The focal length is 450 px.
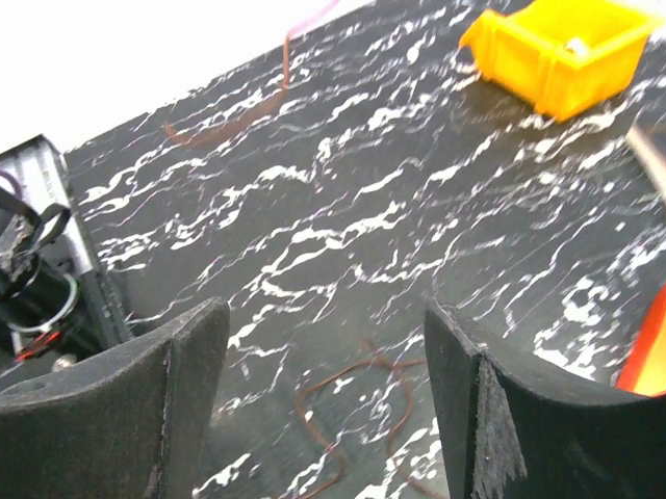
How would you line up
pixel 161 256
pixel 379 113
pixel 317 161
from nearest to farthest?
pixel 161 256, pixel 317 161, pixel 379 113

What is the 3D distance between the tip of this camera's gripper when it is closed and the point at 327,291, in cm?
25.9

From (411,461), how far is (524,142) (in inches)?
13.63

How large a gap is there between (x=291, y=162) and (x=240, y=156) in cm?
6.9

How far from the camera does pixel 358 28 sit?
0.687m

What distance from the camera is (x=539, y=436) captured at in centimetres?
6.2

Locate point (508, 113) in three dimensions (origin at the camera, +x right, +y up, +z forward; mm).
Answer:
(201, 156, 510)

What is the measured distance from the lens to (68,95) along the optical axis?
0.631m

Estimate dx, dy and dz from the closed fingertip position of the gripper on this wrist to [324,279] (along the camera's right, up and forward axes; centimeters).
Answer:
(-0.5, -0.8, 26.8)

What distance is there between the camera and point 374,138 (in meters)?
0.525

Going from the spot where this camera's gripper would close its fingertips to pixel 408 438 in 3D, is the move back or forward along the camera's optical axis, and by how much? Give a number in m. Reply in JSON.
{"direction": "forward", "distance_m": 0.170}

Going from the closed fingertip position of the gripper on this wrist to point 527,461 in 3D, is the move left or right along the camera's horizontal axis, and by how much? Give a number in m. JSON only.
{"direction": "right", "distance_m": 0.032}

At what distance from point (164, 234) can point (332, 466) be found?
0.992 feet

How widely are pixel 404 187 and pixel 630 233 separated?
0.211 meters

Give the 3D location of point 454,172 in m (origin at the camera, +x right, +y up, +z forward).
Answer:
(0.127, 0.081, 0.469)

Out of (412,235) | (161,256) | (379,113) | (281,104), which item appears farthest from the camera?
(281,104)

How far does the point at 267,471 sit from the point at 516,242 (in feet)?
0.924

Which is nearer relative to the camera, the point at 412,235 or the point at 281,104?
the point at 412,235

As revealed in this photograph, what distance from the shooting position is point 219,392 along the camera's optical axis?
0.367 metres

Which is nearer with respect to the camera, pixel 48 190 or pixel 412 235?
pixel 412 235

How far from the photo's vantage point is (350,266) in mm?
420

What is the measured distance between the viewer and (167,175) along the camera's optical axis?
55.2 cm

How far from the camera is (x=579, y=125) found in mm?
479

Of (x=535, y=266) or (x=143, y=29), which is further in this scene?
(x=143, y=29)

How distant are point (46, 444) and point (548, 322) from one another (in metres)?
0.361

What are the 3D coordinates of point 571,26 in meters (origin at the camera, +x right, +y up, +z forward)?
(0.286, 0.268, 0.529)

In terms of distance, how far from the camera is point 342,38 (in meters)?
0.675
